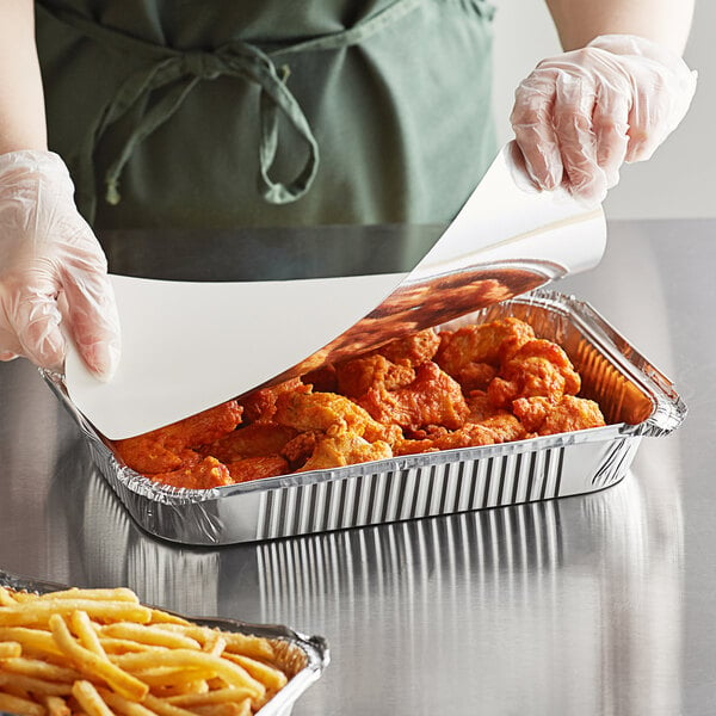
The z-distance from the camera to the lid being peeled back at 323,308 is 109 centimetres.
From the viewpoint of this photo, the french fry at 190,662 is 81 centimetres away.
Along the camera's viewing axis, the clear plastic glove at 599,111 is 113 centimetres out.
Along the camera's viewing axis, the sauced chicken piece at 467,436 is 103 centimetres out.
